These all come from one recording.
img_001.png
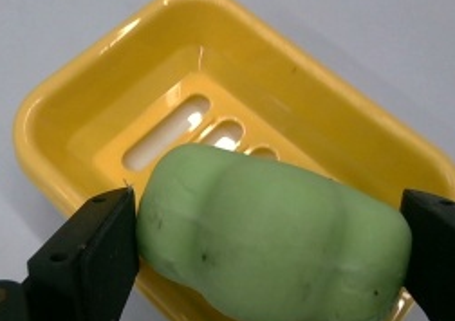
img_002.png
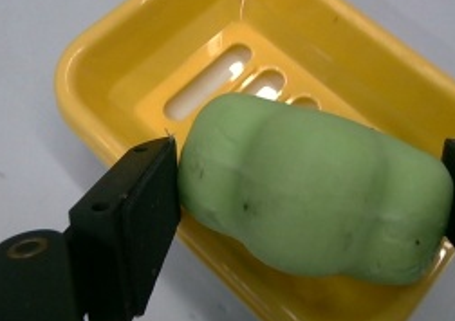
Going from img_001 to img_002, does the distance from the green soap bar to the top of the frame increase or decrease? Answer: decrease
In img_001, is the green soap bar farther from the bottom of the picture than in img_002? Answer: no
